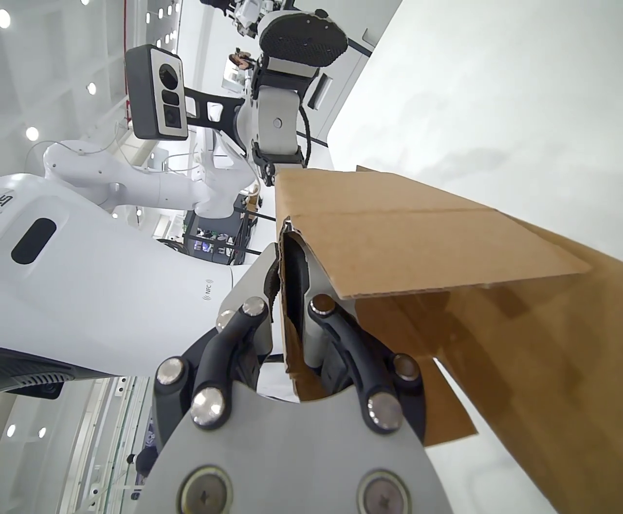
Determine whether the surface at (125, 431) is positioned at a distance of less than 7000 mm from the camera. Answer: Yep
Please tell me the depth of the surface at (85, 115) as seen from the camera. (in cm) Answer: About 394.0 cm
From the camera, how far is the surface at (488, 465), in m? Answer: About 0.183 m
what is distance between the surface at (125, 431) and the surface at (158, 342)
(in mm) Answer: About 5321 mm
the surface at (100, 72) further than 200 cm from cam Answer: Yep
